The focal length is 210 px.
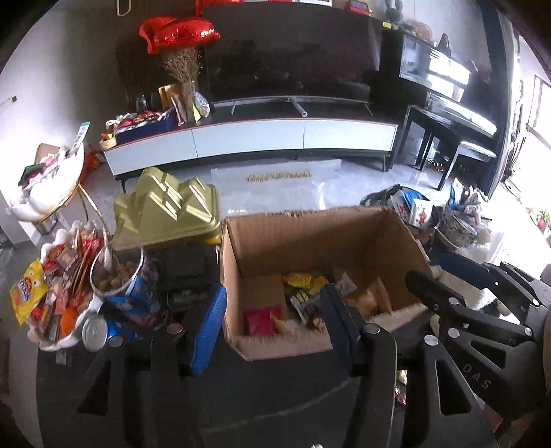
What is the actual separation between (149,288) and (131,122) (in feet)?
4.112

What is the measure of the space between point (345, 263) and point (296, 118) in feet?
3.301

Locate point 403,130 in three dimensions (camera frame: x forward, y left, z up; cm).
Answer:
(114.2, -91.7, 72.9)

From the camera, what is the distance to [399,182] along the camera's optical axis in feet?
4.333

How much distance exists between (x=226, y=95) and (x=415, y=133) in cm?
166.9

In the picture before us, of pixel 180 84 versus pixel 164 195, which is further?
pixel 180 84

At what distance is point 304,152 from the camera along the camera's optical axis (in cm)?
126.5

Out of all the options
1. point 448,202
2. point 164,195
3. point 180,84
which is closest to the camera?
point 164,195

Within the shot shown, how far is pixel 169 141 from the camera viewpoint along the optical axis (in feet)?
3.464

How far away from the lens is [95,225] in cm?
31.4

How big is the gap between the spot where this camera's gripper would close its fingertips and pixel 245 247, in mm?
172

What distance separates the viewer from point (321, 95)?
1.226 metres

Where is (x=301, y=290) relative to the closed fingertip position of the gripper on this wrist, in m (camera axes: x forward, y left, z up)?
(0.206, -0.047, -0.058)

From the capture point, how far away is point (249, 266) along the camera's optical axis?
0.336 meters

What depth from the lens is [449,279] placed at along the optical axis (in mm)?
303

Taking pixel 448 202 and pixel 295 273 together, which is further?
pixel 448 202

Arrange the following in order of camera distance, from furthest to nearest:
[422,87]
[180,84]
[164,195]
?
[180,84], [422,87], [164,195]

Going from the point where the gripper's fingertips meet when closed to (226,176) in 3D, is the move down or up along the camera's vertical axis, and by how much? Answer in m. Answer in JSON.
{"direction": "up", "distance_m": 0.122}

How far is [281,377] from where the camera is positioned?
0.260 m

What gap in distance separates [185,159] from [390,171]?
4.850 feet

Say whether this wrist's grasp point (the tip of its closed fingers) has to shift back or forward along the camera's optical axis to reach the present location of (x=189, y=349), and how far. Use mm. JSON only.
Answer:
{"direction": "back", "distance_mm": 62}

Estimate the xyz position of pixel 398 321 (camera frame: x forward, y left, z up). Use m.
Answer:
(0.200, -0.146, -0.101)

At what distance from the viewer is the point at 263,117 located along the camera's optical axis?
107.8 centimetres

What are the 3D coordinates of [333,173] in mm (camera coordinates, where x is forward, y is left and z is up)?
(326, -100, 100)

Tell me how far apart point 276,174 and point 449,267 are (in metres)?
0.262

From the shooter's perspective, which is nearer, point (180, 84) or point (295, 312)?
point (295, 312)

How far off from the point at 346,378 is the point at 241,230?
270mm
